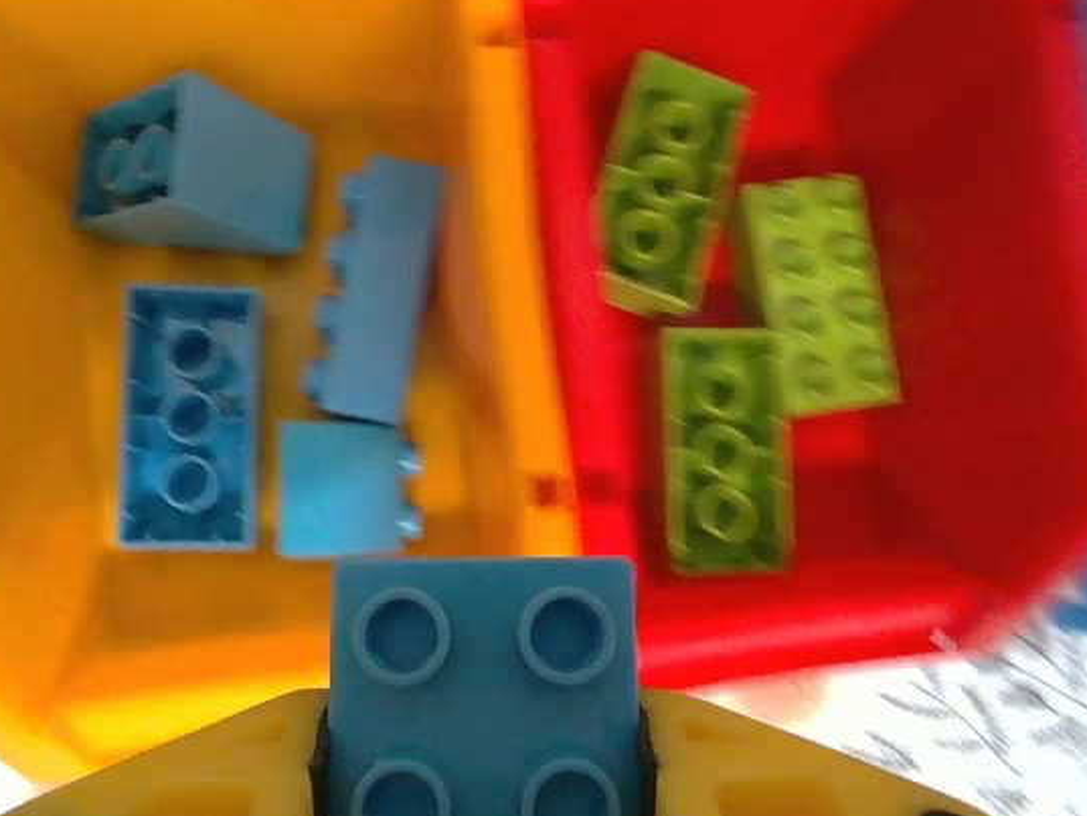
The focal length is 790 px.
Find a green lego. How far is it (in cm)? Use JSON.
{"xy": [804, 243], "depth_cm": 21.4}
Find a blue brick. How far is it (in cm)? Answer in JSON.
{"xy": [484, 689], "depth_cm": 7.8}
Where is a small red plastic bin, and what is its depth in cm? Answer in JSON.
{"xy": [926, 75], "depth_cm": 19.7}
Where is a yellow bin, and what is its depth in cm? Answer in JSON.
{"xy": [75, 653], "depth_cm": 17.6}
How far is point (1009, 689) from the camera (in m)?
0.24
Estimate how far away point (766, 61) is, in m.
0.22
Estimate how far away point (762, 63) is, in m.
0.22
